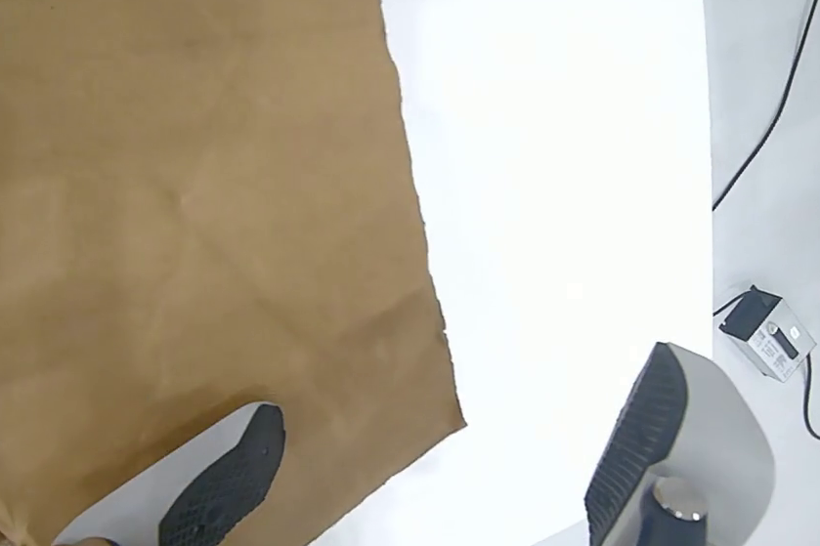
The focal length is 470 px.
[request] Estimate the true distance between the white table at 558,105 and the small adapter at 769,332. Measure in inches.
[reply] Around 41.5 inches
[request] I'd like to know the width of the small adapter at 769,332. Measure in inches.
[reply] Around 5.8 inches
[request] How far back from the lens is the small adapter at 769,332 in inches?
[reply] Around 40.4 inches
